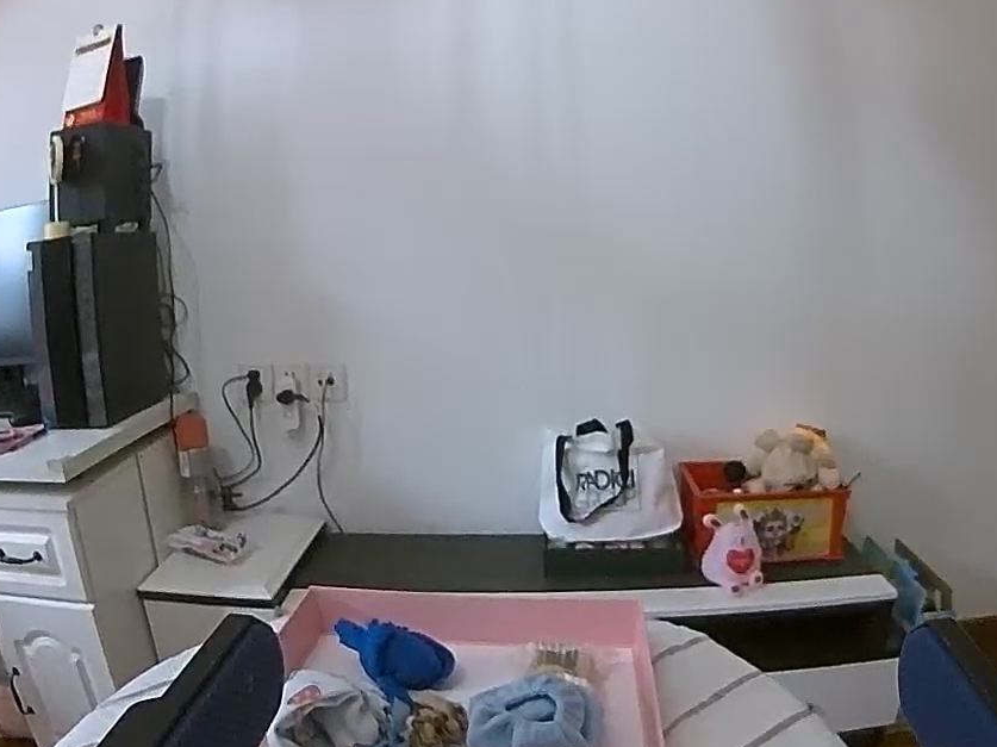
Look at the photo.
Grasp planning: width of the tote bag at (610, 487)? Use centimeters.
approximately 31 cm
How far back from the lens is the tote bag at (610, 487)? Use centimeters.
approximately 165 cm
